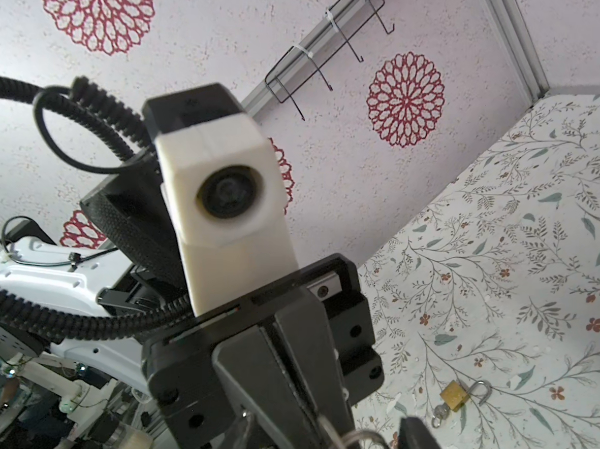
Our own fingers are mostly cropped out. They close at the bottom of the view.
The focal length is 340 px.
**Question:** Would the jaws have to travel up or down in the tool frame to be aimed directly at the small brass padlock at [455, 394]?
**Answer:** Down.

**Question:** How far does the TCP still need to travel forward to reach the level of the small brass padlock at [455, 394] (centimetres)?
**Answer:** 21.2 cm.

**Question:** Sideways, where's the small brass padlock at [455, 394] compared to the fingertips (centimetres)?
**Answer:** Right: 14.8 cm.

